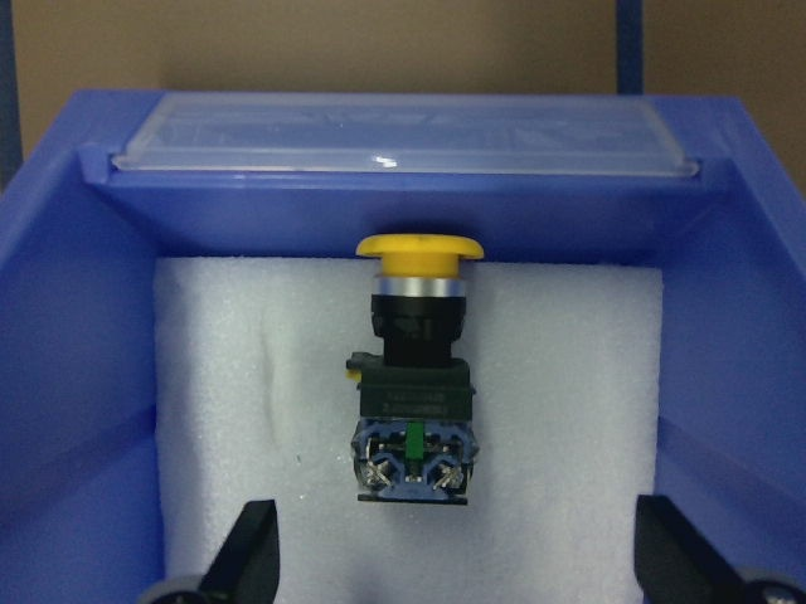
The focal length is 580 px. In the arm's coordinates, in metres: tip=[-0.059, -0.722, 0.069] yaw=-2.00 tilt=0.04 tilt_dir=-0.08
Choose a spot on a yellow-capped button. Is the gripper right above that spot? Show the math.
Yellow-capped button: pixel (416, 379)
Spot straight below the gripper: (446, 477)
Error right in the image ≈ -0.010 m
Error up in the image ≈ 0.031 m
Image right, in the arm's axes = (cos(yaw), sin(yaw)) = (cos(-2.00), sin(-2.00)) = (-0.416, -0.909)
Image up, in the arm's axes = (-sin(yaw), cos(yaw)) = (0.909, -0.416)
Move = error right × image right + error up × image up = -0.010 × (-0.416, -0.909) + 0.031 × (0.909, -0.416) = (0.032, -0.004) m
New position = tip + move = (-0.059, -0.722) + (0.032, -0.004) = (-0.027, -0.726) m
Length of the move = √(0.032² + (-0.004)²) = 0.032 m
Lined up (within 0.02 m)? 0.032 ≥ 0.02, so no
